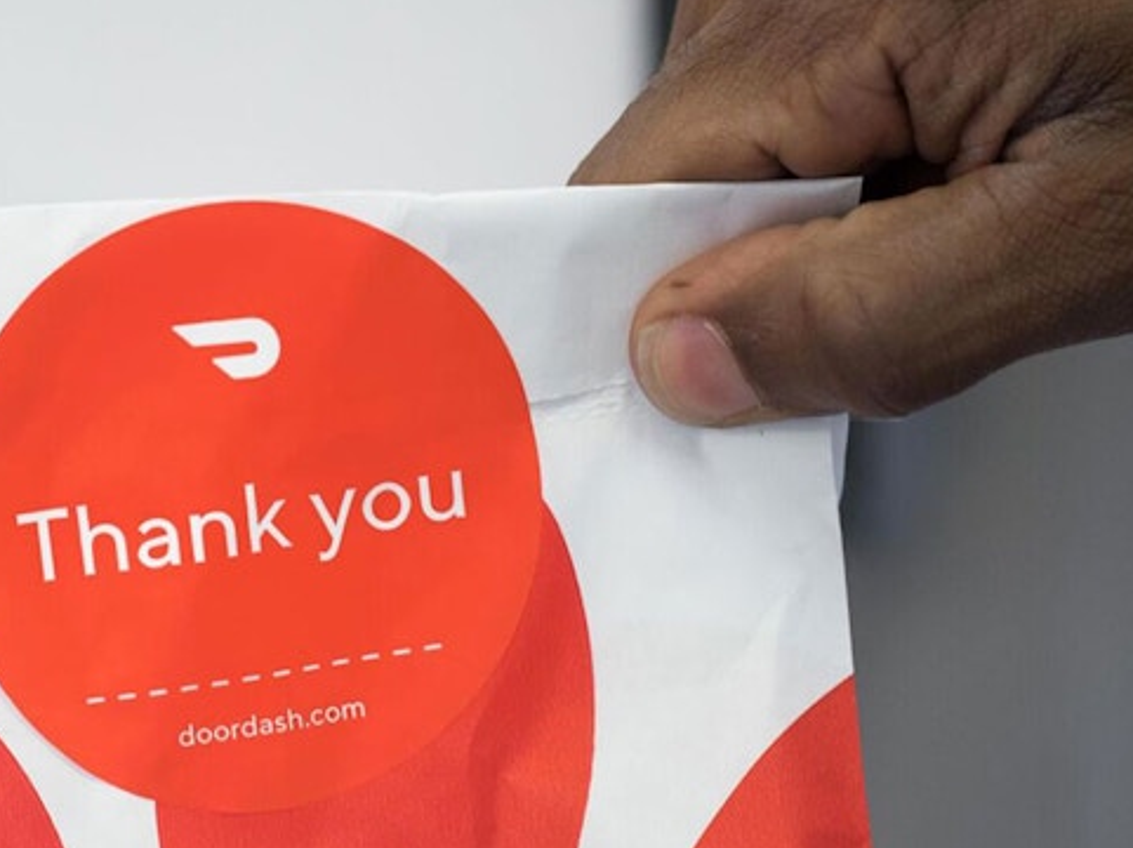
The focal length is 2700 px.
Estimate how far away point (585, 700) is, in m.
0.355
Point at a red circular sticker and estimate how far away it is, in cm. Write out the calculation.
Position in the image: (246, 505)
Edge pixels: (123, 783), (363, 227)
Size in the image = √((363 − 123)² + (783 − 227)²) = 606 px
Physical size ≈ 7.6 cm
Depth = focal length × physical size ÷ size in the image = 2700 × 7.6 ÷ 606 = 33.9 cm
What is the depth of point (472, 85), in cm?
45.8
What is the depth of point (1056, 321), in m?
0.360
